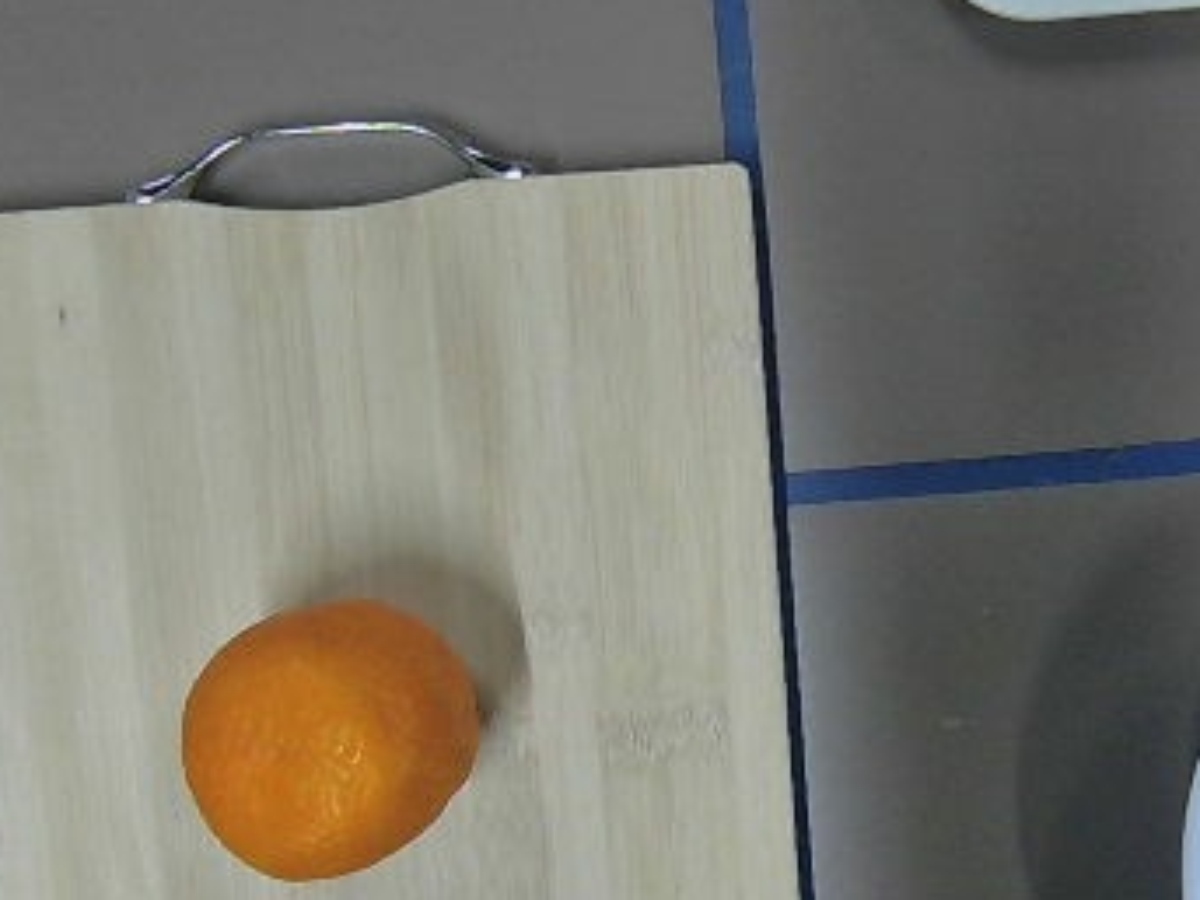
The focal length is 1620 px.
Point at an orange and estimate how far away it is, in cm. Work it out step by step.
Location: (334, 716)
Edges: (196, 802), (462, 669)
Size in pixels = sqrt((462 - 196)**2 + (802 - 669)**2) = 297 px
True size ~ 7.6 cm
Depth = focal length * true size / size in pixels = 1620 * 7.6 / 297 = 41.5 cm
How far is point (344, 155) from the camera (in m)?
0.469
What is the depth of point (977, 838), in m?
0.492
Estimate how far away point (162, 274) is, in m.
0.470
